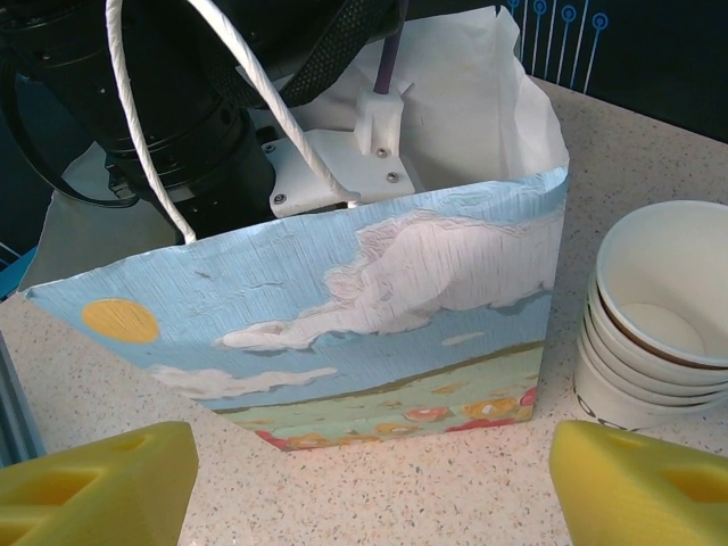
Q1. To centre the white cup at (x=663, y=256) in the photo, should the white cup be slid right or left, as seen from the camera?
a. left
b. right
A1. a.

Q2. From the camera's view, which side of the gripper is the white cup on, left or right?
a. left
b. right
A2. b.

